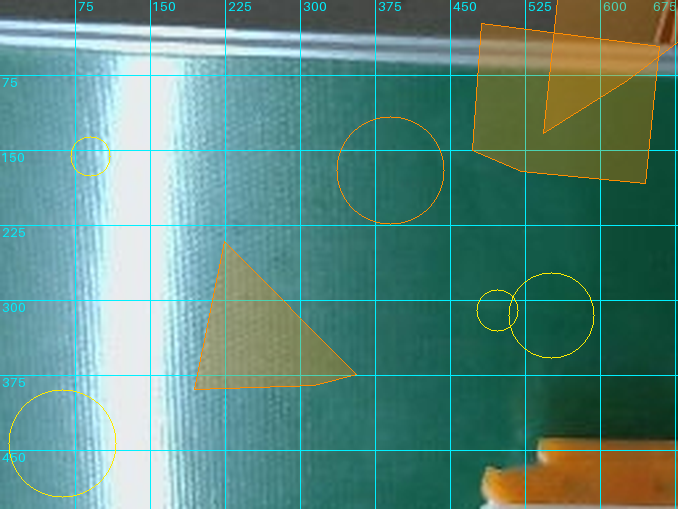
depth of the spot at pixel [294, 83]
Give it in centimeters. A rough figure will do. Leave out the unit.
17
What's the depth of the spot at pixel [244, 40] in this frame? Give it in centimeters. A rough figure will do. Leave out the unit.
18
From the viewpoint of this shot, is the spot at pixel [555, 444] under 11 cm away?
no
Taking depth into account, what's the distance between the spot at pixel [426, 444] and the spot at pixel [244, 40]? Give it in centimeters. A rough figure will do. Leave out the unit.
6
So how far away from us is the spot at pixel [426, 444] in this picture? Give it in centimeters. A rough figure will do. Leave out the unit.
18
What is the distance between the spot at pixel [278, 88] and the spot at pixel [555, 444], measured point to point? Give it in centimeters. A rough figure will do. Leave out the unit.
6
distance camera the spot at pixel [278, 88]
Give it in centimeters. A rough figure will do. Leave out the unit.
17
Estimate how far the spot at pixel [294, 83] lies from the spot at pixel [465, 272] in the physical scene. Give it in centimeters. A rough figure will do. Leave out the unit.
4
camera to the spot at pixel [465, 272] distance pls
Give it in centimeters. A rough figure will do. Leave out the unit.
17
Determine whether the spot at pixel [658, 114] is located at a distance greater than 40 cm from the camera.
no
